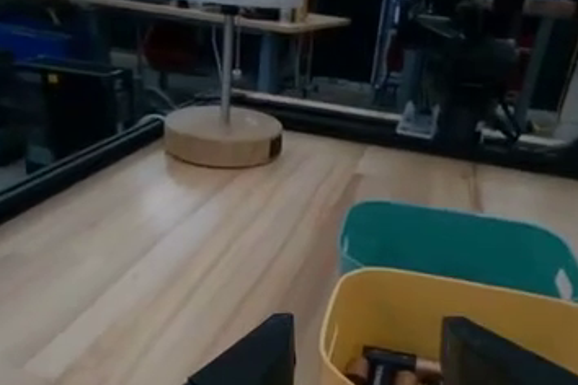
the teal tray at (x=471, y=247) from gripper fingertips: 0.31 m.
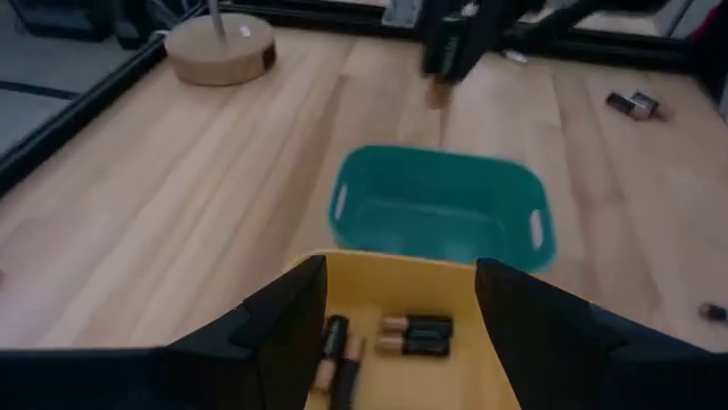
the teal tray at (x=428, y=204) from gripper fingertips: 0.23 m.
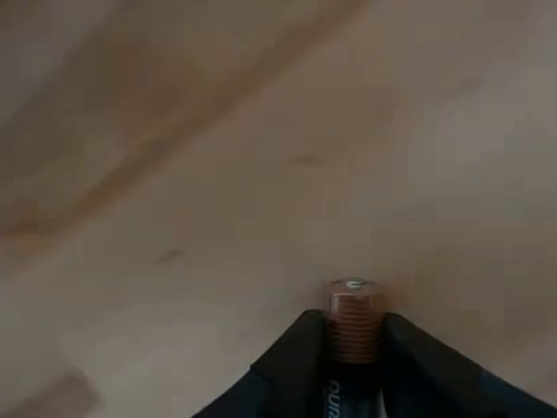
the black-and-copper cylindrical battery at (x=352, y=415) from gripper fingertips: 0.02 m.
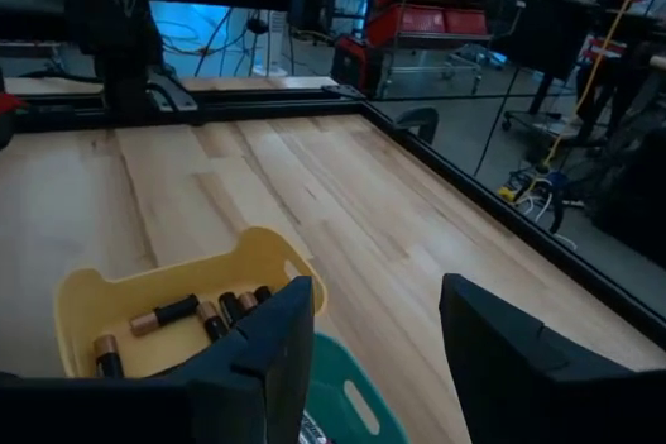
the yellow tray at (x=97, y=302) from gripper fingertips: 0.23 m.
